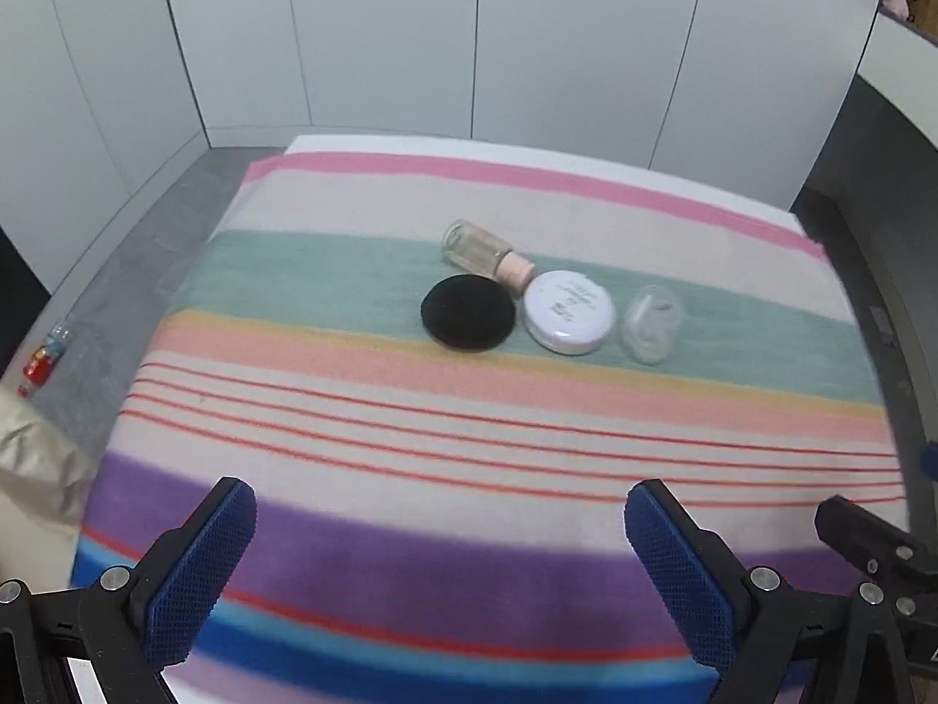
Q: Given a 2 cm finger opening, is the white compact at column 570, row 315 narrow enough?
A: No.
Q: Robot gripper fingers open to 13 cm: is the black round sponge puff too wide to fit between them?
A: No.
Q: Would you say the cloth at column 441, row 620 is farther from the viewer than the bottle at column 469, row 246, or closer to the viewer?
A: Closer.
